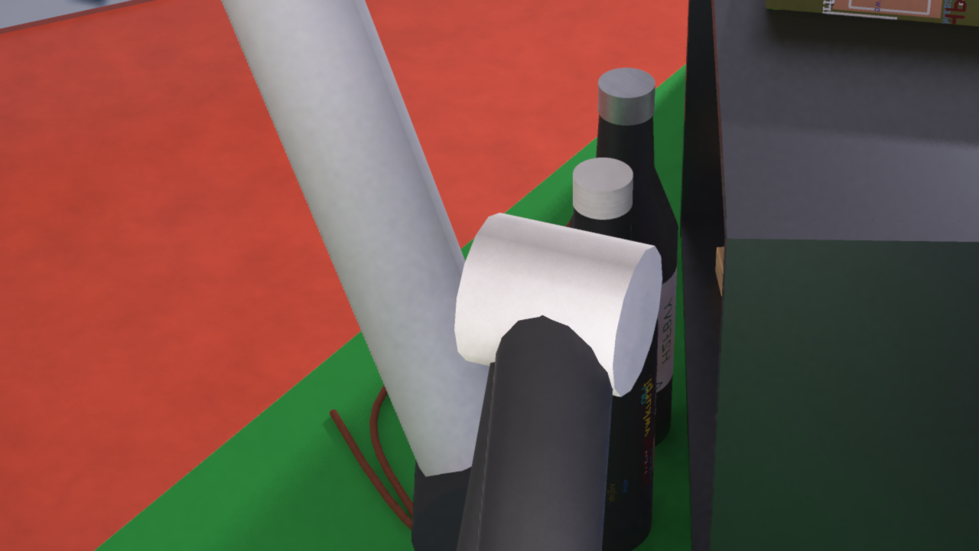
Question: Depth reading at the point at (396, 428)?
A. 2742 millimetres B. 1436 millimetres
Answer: B

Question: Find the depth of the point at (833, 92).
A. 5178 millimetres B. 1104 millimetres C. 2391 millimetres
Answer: B

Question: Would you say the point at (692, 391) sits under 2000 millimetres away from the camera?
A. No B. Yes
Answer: B

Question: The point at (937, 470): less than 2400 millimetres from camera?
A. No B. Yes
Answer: B

